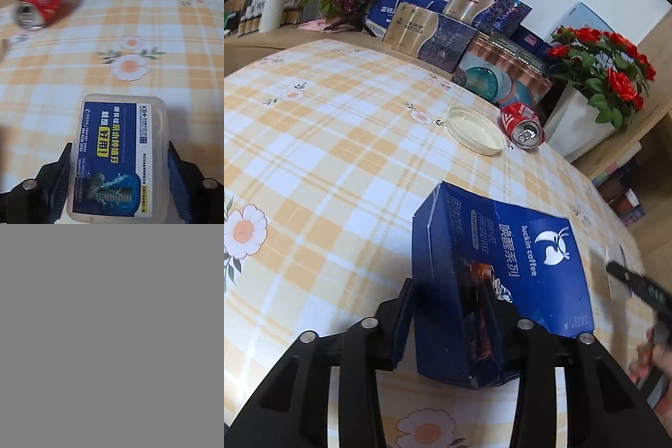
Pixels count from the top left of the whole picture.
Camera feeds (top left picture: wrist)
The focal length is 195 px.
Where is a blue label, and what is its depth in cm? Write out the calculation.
Pixel: (119, 156)
Opposite edges: (77, 158), (151, 160)
Apparent size = sqrt((151 - 77)^2 + (160 - 158)^2) = 74 px
Real size ≈ 3.9 cm
Distance from the camera = focal length * real size / apparent size = 195 * 3.9 / 74 = 10.3 cm
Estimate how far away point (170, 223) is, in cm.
11.4
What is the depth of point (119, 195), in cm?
8.9
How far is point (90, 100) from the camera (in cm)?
11.8
